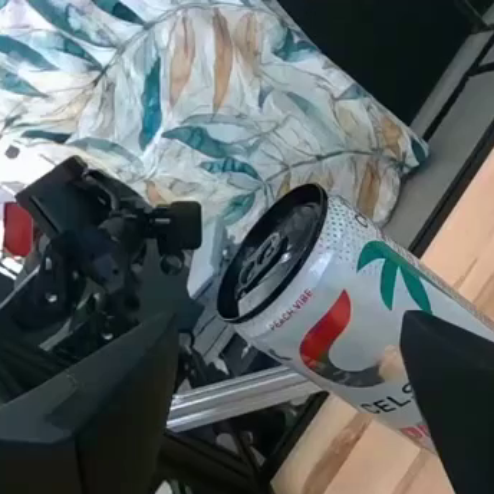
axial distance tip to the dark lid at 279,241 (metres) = 0.05
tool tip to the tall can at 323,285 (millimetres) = 26
